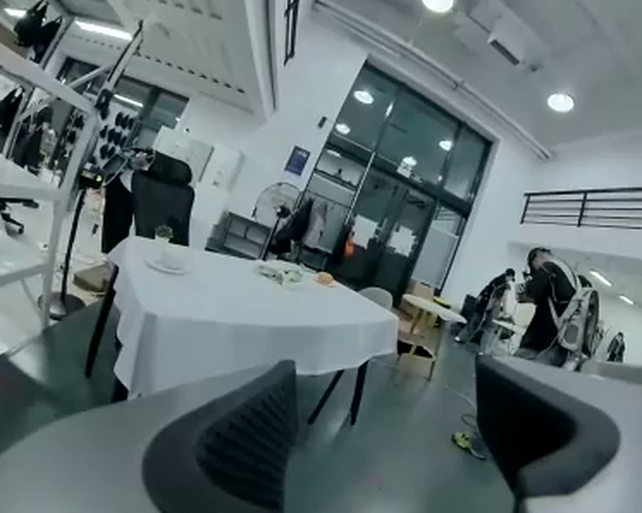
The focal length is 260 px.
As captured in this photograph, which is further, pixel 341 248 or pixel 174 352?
pixel 341 248

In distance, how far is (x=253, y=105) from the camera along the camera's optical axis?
358.8 cm

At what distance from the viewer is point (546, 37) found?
2.482 metres

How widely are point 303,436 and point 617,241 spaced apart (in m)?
5.135

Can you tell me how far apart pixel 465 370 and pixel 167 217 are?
3243 mm

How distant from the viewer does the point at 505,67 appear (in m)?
3.377

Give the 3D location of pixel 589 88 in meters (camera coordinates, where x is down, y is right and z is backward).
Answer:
(-3.238, 4.941, -2.662)

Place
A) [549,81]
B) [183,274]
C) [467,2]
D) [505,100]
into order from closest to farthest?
[183,274] → [467,2] → [549,81] → [505,100]

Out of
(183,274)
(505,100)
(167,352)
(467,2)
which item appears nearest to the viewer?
(167,352)

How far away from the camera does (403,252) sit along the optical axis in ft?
16.295

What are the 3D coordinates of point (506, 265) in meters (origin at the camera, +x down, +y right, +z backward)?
(0.279, 4.159, -4.910)

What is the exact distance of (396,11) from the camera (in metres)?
3.635

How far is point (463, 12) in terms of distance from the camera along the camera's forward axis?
270.6cm

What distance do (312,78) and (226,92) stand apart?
147.9 cm

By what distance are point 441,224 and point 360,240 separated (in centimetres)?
183.9

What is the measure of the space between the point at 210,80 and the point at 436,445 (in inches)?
213.00

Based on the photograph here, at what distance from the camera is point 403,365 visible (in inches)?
95.13

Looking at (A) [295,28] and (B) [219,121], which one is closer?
(A) [295,28]

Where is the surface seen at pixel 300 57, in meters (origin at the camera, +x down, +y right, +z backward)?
(-3.482, -0.523, -3.938)

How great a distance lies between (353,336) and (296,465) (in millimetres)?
674

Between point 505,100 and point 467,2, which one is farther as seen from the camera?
point 505,100

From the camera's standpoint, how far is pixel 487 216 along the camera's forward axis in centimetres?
473.3

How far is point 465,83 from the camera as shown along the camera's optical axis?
381.6 centimetres
